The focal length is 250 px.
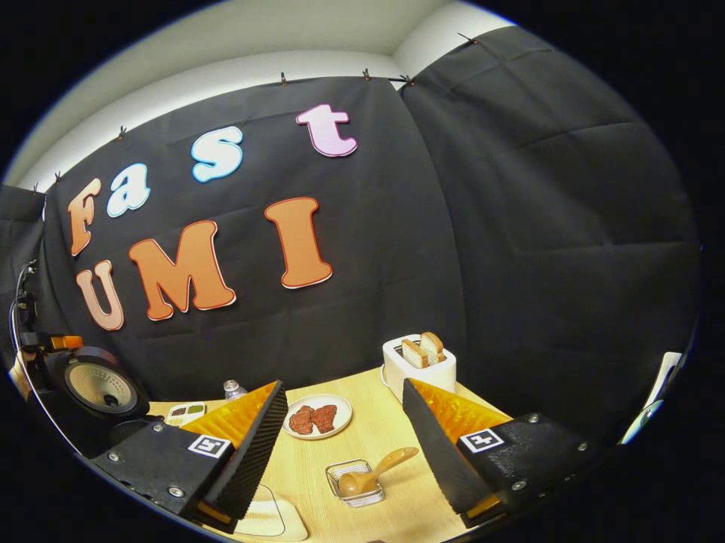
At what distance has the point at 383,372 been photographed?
2.302 ft

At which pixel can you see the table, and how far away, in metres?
[375, 423], 0.458 metres

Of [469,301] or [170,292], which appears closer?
[170,292]

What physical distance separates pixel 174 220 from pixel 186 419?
0.725 meters

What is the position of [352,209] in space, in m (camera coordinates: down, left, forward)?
(-0.223, 0.030, 0.744)

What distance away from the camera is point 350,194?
74.0 centimetres

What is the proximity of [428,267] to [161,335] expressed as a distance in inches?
38.44

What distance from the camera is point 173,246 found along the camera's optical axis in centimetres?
57.8

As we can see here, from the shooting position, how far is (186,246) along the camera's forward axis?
0.592m

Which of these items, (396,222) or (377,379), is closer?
(377,379)

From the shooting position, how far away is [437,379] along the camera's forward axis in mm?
429

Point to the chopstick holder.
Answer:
(355,467)

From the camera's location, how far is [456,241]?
0.844 metres

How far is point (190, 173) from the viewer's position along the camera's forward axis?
1.885 ft

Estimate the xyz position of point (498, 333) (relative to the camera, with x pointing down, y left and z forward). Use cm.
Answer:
(24.0, -48.1, 72.9)

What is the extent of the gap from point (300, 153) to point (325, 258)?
401 millimetres

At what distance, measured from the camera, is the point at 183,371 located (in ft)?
2.022

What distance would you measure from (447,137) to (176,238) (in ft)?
3.250

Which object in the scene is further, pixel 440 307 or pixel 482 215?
pixel 440 307
